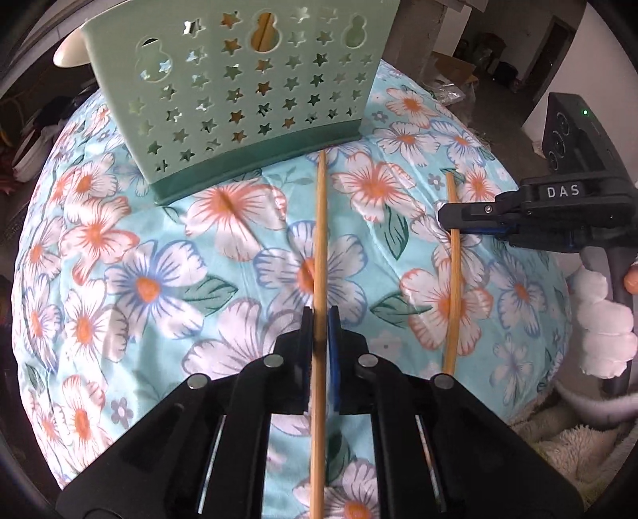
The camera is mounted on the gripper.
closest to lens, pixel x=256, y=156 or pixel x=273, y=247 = pixel x=273, y=247
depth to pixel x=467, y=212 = 15 cm
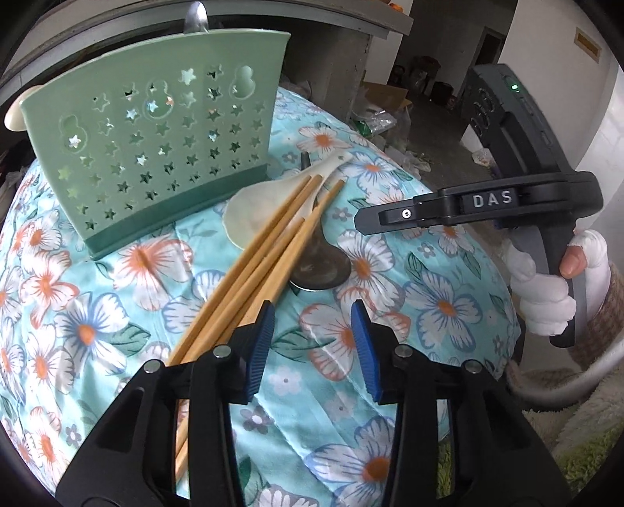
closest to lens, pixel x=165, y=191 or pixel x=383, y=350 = pixel x=383, y=350
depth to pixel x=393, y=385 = 6 cm
